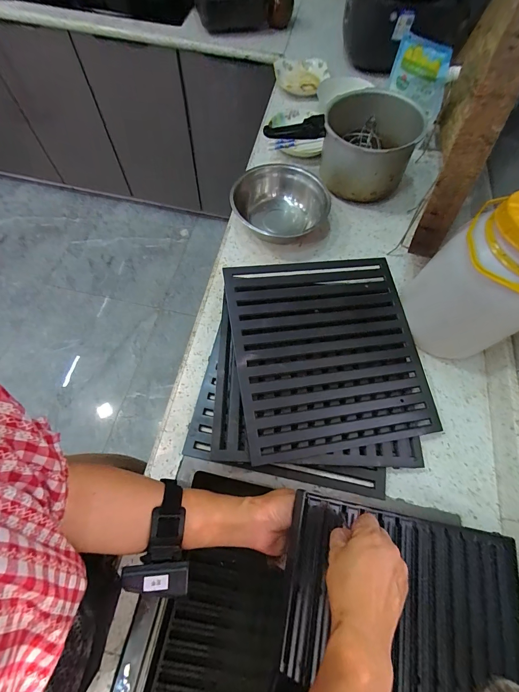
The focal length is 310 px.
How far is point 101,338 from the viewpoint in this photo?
4.668ft

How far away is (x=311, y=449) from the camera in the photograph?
1.607 feet

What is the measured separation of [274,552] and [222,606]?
0.299 metres

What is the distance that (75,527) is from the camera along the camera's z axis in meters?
0.315

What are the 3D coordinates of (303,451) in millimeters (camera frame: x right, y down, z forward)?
(69, 166, 488)

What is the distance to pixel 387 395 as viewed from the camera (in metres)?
0.541

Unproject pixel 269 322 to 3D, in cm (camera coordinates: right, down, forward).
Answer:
(1.9, -4.1, 55.2)

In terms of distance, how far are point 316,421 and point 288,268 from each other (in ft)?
0.949

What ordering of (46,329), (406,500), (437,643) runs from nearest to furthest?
(437,643) → (406,500) → (46,329)

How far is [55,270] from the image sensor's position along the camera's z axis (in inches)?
59.20

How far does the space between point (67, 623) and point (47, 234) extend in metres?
1.763

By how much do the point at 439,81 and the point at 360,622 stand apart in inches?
43.06

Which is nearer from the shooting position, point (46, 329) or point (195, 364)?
point (195, 364)

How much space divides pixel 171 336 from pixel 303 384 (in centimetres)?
104.2

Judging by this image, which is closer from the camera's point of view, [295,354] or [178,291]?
[295,354]

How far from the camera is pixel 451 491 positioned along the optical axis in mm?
508

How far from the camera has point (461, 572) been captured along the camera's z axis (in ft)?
1.420

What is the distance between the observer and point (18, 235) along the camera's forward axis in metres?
1.543

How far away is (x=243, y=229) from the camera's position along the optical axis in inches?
28.28

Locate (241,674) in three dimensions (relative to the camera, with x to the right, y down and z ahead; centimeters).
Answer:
(-3.2, 56.4, 53.2)

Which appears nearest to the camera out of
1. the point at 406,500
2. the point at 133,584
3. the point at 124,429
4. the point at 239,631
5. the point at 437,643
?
the point at 133,584

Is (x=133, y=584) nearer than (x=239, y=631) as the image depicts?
Yes

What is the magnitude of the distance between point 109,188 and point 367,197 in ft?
4.934
